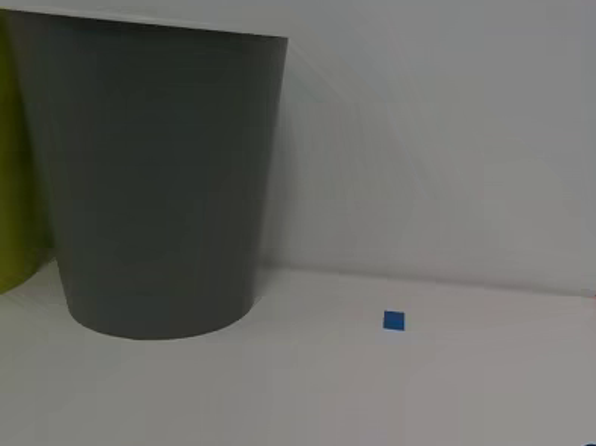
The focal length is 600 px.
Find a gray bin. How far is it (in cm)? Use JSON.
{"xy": [155, 177], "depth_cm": 40.4}
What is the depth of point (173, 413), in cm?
37.9
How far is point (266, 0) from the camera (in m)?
0.53
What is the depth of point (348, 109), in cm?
56.7
